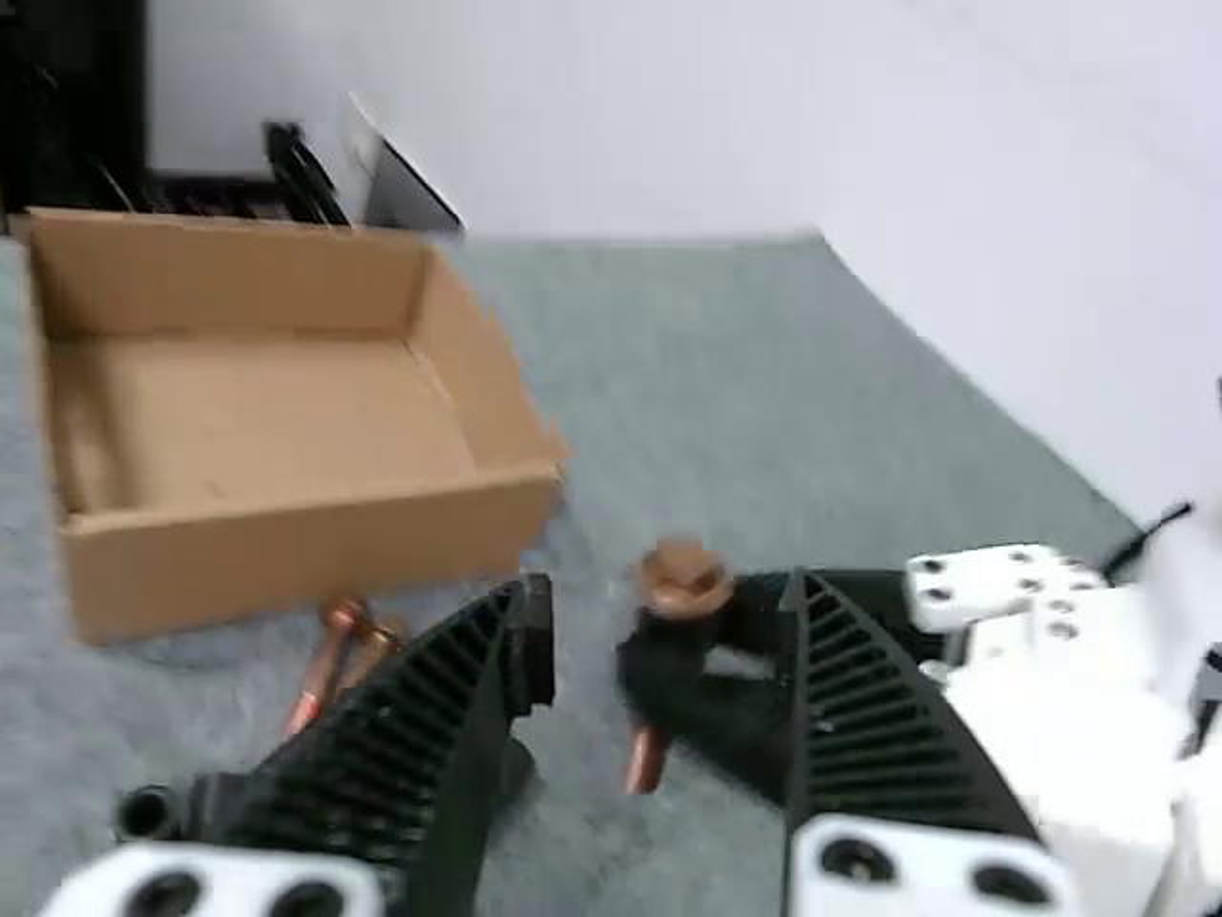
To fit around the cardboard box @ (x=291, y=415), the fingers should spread 22.1 centimetres.
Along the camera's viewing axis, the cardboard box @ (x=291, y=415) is 45.3 centimetres out.
